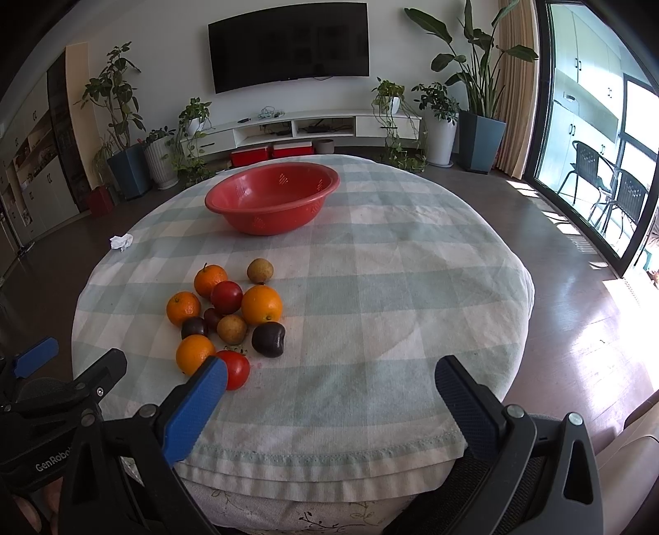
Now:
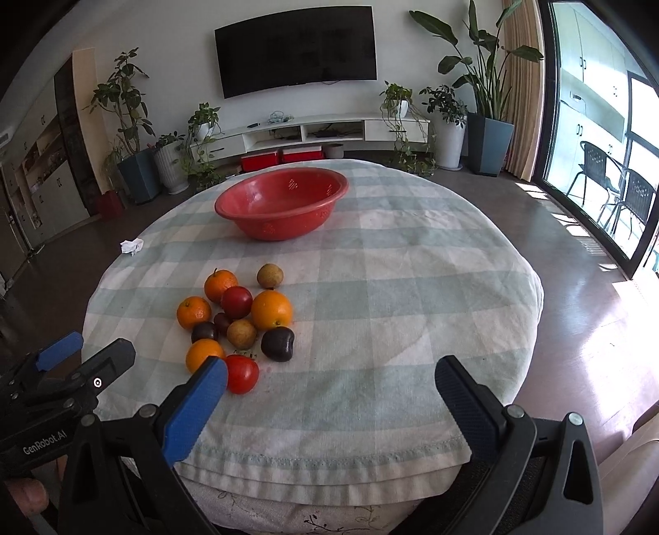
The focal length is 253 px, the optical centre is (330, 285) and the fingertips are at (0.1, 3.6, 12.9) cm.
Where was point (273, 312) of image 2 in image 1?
[264, 307]
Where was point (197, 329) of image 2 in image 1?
[186, 325]
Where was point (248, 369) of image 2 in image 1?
[239, 365]
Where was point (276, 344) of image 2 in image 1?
[267, 339]
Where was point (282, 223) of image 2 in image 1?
[272, 218]
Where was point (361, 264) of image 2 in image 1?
[351, 259]
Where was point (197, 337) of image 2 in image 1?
[187, 333]
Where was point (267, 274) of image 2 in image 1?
[258, 269]
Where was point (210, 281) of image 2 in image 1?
[200, 276]
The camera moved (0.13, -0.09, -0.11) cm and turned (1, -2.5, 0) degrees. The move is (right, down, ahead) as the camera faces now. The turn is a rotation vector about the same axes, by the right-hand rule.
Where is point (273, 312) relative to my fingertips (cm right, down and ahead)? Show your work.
Match in image 1: (264, 307)
Lens distortion: small
Corrected for the turn = (264, 307) rotated by (-1, 2.5, 0) degrees = (276, 311)
Disparity in x = 276 - 273 = 3 px, too small to triangulate
Depth by eye ~ 20.6 cm
Right of the camera = (x - centre x) * depth / focal length = (273 - 330) * 20.6 / 253 = -4.6 cm
Down from the camera = (y - centre y) * depth / focal length = (312 - 285) * 20.6 / 253 = 2.2 cm
From the fingertips = (right, down, depth) - fingertips = (-4.6, 2.2, 20.6) - (0.1, 3.6, 12.9) = (-4.7, -1.4, 7.7) cm
If I closed now, would that point be between the fingertips? no
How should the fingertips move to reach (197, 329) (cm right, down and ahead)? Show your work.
Match in image 1: (186, 325)
Lens distortion: too large to triangulate
Depth by eye ~ 20.5 cm
Right of the camera ~ -12.1 cm
Down from the camera ~ 4.0 cm
From the fingertips = (right, down, depth) - fingertips = (-12.1, 4.0, 20.5) - (0.1, 3.6, 12.9) = (-12.2, 0.4, 7.6) cm
If I closed now, would that point be between the fingertips? no
